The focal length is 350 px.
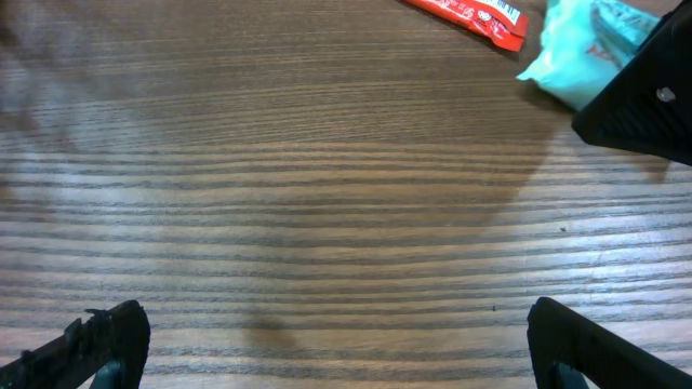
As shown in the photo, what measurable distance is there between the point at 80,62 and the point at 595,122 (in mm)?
264

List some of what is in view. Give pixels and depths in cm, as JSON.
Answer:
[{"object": "pack", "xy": [580, 49], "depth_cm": 18.8}]

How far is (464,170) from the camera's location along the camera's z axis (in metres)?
0.189

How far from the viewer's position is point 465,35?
0.699 ft

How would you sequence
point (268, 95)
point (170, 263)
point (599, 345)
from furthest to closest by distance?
point (268, 95) → point (170, 263) → point (599, 345)

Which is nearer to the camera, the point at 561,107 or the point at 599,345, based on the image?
the point at 599,345

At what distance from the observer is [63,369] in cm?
6.4

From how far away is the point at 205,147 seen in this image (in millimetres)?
178

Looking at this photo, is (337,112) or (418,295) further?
(337,112)

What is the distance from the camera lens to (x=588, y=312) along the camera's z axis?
0.176 meters

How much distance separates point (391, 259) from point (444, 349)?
48mm

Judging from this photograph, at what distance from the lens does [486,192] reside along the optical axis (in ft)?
0.613

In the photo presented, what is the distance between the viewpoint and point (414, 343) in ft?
0.538

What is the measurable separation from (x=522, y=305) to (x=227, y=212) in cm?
15.3

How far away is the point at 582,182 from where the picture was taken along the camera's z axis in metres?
0.194

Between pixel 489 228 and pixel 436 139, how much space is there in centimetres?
5.5

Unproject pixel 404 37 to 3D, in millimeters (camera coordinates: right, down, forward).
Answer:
(34, -94, 208)

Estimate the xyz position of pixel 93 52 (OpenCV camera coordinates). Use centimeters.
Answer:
(-13.6, -7.7, 18.6)
